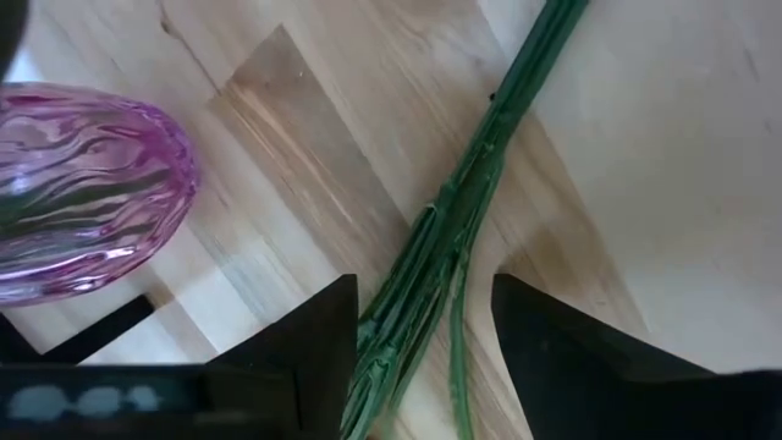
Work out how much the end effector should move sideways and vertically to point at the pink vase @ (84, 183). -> 85 mm left, then 32 mm up
